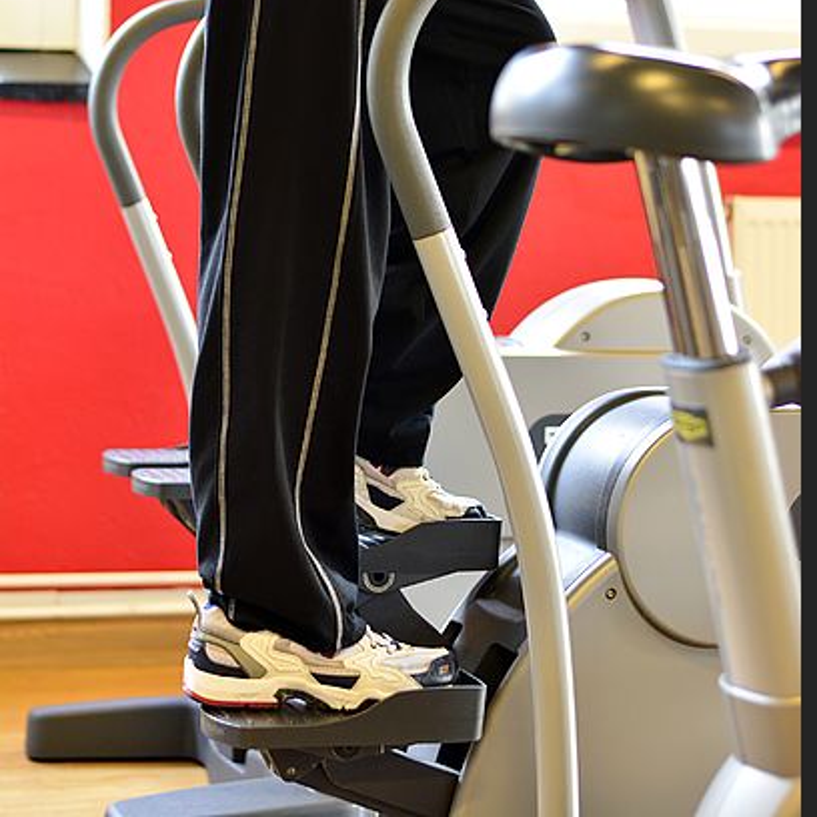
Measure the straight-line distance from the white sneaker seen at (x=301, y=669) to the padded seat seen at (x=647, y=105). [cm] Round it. 114 cm
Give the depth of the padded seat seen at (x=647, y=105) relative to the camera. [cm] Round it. 220 cm
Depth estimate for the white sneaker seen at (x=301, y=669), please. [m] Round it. 3.13 m
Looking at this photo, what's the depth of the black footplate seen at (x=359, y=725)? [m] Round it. 3.15 m
